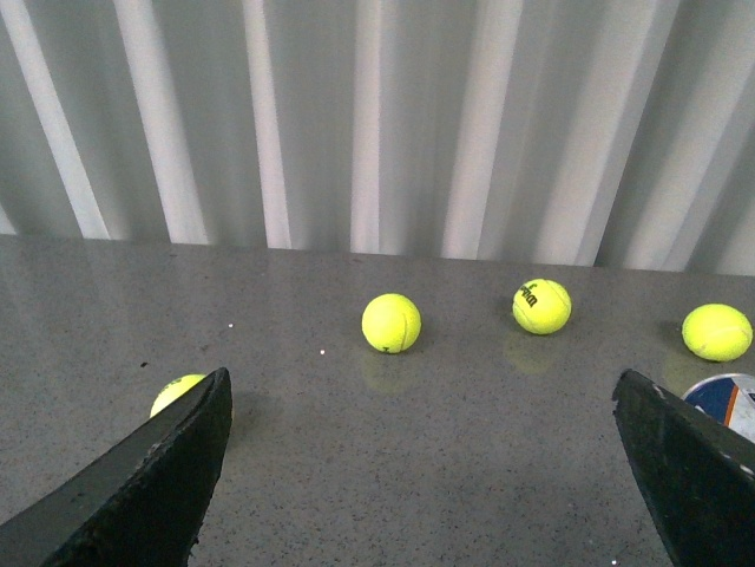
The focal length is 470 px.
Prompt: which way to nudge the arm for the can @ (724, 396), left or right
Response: Right.

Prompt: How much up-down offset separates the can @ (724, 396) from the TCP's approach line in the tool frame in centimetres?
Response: 15.8 centimeters down.

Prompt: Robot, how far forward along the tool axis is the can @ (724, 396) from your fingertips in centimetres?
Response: ~16.8 centimeters.

